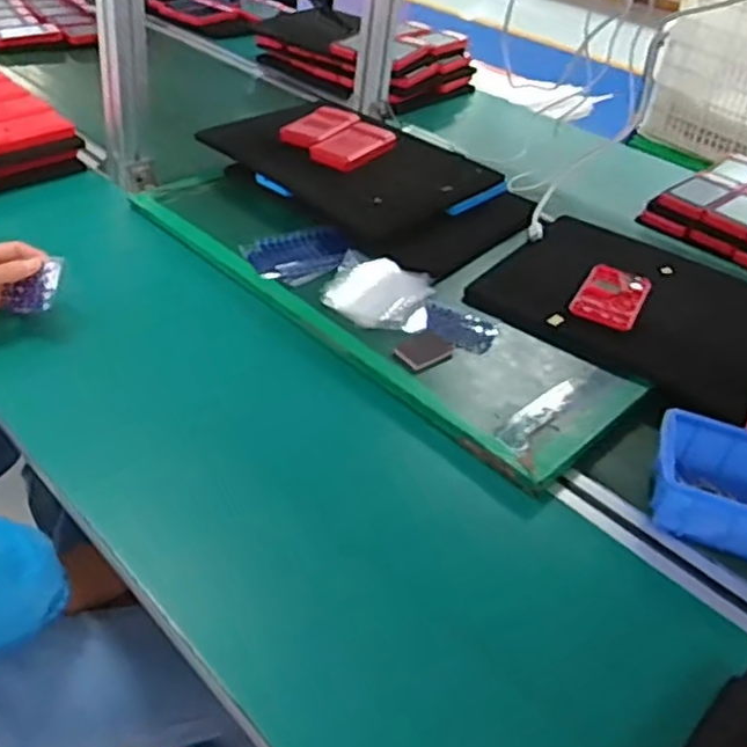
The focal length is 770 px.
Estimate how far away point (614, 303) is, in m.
0.811
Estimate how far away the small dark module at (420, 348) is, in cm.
73.4
